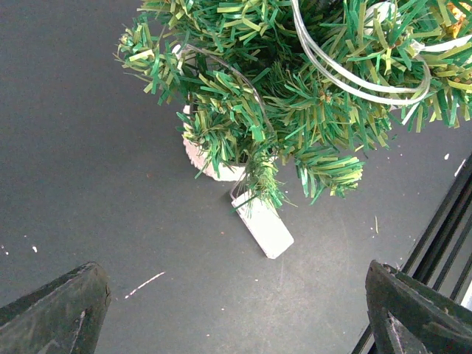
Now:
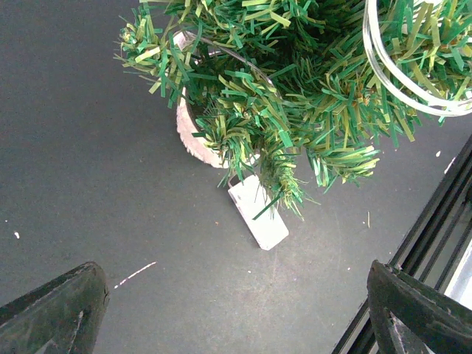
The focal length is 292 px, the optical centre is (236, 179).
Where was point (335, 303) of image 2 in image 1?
[346, 311]
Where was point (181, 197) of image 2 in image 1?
[186, 209]
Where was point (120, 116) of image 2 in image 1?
[128, 135]
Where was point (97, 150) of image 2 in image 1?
[107, 167]
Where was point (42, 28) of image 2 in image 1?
[56, 59]
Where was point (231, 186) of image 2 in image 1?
[233, 198]
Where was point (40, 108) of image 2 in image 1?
[55, 131]
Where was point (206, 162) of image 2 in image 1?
[209, 175]
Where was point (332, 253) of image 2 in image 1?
[341, 260]
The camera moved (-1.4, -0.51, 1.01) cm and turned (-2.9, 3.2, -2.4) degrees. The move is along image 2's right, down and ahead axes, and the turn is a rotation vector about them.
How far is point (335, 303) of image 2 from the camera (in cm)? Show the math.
Same point in image 1: (346, 311)
Lens distortion: small
With the camera's turn undone = (346, 311) rotated by (2.9, -3.2, 2.4) degrees = (321, 295)
Disparity in x = 321 − 335 = -14 px
Pixels from centre = 321 − 236 = 85 px
Depth = (focal length × move right − pixels from centre × move ahead) ÷ disparity = (292 × (-1.4) − 85 × 1.01) ÷ (-14) = (-408.8 − 85.85) ÷ (-14) = -494.65 ÷ (-14) = 35.3 cm
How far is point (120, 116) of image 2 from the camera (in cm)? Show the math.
Same point in image 1: (128, 135)
Lens distortion: small
With the camera's turn undone = (128, 135) rotated by (2.9, -3.2, 2.4) degrees = (110, 114)
Disparity in x = 110 − 120 = -10 px
Pixels from centre = 110 − 236 = -126 px
Depth = (focal length × move right − pixels from centre × move ahead) ÷ disparity = (292 × (-1.4) − (-126) × 1.01) ÷ (-10) = (-408.8 − (-127.26)) ÷ (-10) = -281.54 ÷ (-10) = 28.2 cm
